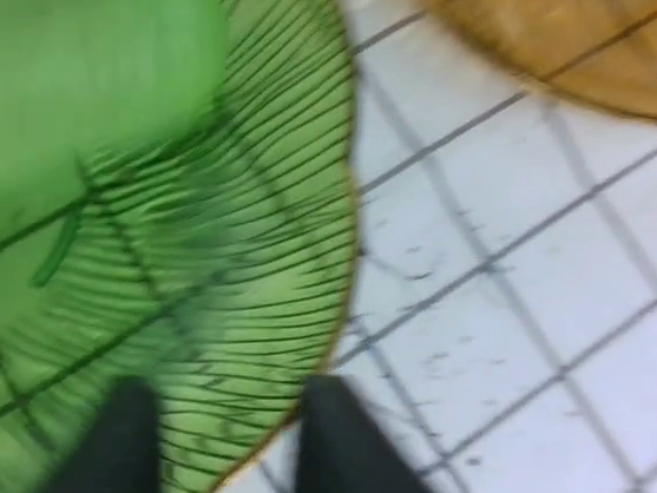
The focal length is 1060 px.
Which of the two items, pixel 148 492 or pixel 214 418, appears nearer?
pixel 148 492

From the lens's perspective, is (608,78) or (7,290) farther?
(608,78)

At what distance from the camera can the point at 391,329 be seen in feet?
1.059

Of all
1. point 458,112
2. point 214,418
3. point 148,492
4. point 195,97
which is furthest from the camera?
point 458,112

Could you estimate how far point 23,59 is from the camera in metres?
0.298

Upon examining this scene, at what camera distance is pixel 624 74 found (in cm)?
37.5

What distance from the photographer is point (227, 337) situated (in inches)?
11.51

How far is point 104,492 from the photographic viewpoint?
88mm

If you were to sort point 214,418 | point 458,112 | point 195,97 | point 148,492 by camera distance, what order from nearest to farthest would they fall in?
1. point 148,492
2. point 214,418
3. point 195,97
4. point 458,112

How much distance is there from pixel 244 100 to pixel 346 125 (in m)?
0.037

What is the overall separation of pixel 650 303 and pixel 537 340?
0.044m

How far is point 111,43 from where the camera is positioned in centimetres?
30.8

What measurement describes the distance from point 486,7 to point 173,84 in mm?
115

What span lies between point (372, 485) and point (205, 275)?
211mm

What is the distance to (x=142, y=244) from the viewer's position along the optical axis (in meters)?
0.299

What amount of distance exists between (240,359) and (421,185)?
0.286ft

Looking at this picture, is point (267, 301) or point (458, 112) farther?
point (458, 112)

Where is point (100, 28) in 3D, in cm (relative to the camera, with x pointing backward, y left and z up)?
(-30.8, 6.7, 6.4)

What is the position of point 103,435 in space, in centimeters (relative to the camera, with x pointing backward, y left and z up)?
(-9.8, 2.1, -1.8)

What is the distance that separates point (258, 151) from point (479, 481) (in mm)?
116

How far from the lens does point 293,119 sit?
0.304m

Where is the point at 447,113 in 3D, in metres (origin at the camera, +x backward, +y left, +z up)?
(-0.346, -0.038, 0.043)

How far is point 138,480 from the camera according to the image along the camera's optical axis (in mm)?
92
